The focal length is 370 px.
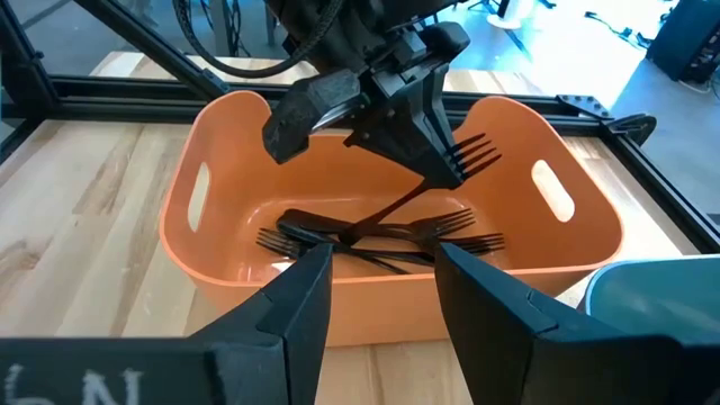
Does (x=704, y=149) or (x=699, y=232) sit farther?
(x=704, y=149)

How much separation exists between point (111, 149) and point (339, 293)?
0.364 m

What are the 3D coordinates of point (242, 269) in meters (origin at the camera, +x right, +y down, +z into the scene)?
(-0.099, 0.060, 0.314)

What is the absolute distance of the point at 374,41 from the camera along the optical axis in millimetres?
210

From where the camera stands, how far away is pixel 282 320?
63 millimetres

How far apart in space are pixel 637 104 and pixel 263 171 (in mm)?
2873

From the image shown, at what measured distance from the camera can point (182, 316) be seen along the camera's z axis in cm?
28.2

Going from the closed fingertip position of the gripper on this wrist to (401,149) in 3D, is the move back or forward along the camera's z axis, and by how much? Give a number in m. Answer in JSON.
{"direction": "forward", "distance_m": 0.129}

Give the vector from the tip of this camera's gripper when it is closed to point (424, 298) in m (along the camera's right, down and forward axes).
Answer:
(0.028, 0.039, 0.102)

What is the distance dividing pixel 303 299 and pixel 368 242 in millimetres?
275

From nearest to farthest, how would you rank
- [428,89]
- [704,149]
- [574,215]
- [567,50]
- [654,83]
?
1. [428,89]
2. [574,215]
3. [704,149]
4. [654,83]
5. [567,50]

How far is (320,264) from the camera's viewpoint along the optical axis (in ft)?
0.291

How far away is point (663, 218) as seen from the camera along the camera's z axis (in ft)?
1.334

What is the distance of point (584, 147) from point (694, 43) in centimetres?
312.2

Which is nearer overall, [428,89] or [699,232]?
[428,89]

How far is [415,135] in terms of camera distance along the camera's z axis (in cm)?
22.8

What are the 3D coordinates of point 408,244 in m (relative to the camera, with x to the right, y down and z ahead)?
(0.048, 0.043, 0.347)

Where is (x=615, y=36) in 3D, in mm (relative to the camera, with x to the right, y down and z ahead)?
(2317, -1457, 3251)

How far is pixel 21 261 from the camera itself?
0.303 meters

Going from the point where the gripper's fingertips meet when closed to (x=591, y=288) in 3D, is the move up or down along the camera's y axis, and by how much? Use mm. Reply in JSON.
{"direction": "down", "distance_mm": 27}

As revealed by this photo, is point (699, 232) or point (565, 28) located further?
point (565, 28)

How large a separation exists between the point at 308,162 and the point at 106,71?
1.315 feet

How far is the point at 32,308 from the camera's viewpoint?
27.7cm

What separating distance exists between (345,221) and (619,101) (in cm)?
275.7

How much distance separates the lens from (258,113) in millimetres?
316

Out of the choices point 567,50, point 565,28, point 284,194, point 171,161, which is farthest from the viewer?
point 565,28

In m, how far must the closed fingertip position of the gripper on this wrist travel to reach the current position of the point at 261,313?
0.052
